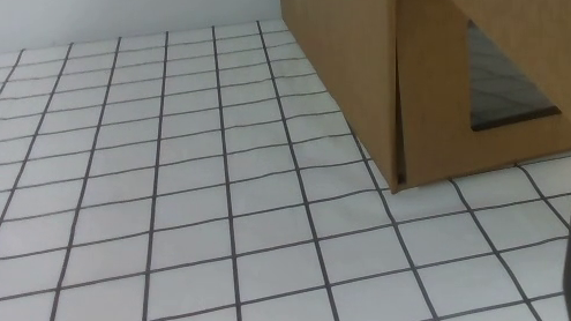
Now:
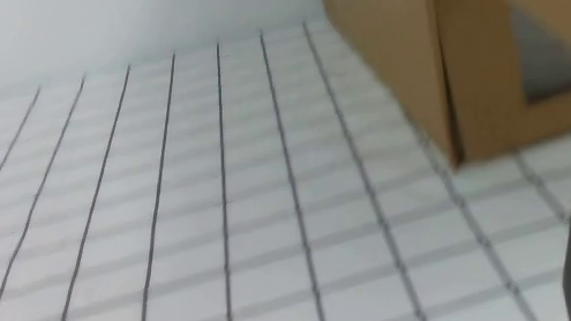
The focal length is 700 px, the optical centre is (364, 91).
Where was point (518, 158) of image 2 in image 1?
[457, 187]
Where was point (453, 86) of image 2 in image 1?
[403, 104]
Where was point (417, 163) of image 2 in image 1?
[357, 177]
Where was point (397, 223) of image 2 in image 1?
[330, 236]
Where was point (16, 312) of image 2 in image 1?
out of view
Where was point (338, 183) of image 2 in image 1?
[275, 188]
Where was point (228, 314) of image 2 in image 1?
[144, 315]
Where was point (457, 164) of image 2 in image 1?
[396, 186]
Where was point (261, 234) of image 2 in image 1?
[188, 234]
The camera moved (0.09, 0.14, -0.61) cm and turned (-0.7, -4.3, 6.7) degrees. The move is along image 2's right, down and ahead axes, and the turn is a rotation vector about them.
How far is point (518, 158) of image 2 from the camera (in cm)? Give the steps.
In image 1: (457, 187)
Lens distortion: small
Without the rotation = (457, 187) rotated by (0.7, 4.3, -6.7) degrees = (521, 165)
Disparity in y = 165 − 158 = 7 px, too small to triangulate
Depth by eye ≈ 41.4 cm
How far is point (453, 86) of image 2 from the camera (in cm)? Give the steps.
In image 1: (403, 104)
Lens distortion: small
Without the rotation = (403, 104) rotated by (0.7, 4.3, -6.7) degrees = (457, 88)
Disparity in x = 457 − 453 = 4 px, too small to triangulate
Depth by eye ≈ 39.4 cm
